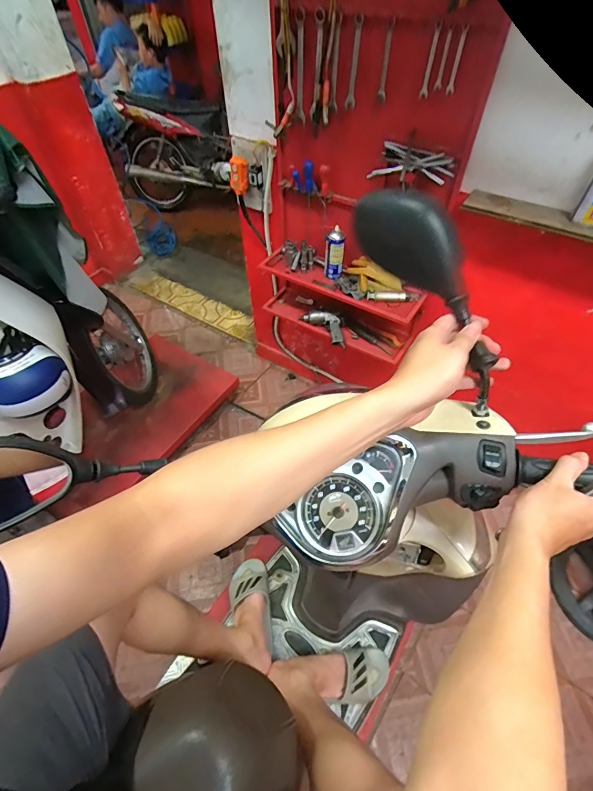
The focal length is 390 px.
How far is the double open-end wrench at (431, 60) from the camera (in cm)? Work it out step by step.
Edge pixels: (440, 21), (422, 98)
True span across the line of sight ≈ 18.1 cm
Span in the image = √((440 - 422)² + (98 - 21)²) = 79 px
Distance from the camera = focal length × true span / span in the image = 390 × 18.1 / 79 = 89.4 cm
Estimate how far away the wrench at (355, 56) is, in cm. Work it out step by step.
Edge pixels: (360, 13), (348, 110)
True span across the line of sight ≈ 24.4 cm
Span in the image = √((360 - 348)² + (110 - 13)²) = 98 px
Distance from the camera = focal length × true span / span in the image = 390 × 24.4 / 98 = 97.1 cm
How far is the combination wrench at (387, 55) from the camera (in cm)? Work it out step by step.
Edge pixels: (391, 18), (380, 102)
True span across the line of sight ≈ 20.2 cm
Span in the image = √((391 - 380)² + (102 - 18)²) = 85 px
Distance from the camera = focal length × true span / span in the image = 390 × 20.2 / 85 = 92.7 cm
